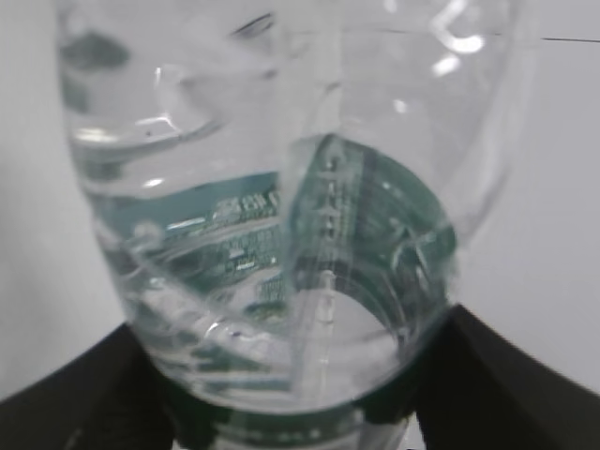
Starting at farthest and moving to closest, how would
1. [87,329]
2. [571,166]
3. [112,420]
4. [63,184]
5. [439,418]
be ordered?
[571,166] → [87,329] → [63,184] → [439,418] → [112,420]

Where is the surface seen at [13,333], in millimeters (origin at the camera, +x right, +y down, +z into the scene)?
(-110, 48, 178)

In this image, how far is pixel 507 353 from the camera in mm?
81

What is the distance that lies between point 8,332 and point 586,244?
316mm

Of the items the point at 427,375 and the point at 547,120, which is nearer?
the point at 427,375

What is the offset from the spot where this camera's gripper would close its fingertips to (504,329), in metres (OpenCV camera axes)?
(0.137, 0.056, 0.190)

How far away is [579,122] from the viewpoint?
1.001 feet

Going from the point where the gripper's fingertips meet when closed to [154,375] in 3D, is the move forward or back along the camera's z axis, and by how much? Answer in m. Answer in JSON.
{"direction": "back", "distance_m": 0.033}

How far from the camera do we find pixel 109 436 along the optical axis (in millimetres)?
68

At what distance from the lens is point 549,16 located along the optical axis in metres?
0.315

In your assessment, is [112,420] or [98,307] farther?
[98,307]

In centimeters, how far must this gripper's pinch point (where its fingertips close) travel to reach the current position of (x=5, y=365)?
12.7

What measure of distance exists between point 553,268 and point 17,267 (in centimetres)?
30.0

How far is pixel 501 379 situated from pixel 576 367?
0.900 ft

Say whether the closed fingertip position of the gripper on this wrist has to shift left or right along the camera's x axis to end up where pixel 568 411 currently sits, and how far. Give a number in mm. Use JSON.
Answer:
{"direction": "right", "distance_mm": 38}

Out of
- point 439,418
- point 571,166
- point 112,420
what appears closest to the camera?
point 112,420

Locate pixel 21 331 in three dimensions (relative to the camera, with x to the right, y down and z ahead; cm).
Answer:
(-11.0, 4.9, 18.2)

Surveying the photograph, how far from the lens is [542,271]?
0.997 feet

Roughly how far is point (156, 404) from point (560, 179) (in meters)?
0.297

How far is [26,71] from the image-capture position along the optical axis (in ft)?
0.586

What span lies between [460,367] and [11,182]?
0.168 m

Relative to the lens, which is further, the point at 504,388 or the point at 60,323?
the point at 60,323

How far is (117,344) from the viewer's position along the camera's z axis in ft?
0.277

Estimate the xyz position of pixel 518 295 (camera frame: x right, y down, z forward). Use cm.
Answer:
(14.4, 5.9, 30.8)

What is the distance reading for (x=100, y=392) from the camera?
7.0 cm

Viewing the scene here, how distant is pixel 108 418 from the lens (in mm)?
68

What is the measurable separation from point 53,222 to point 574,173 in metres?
0.303
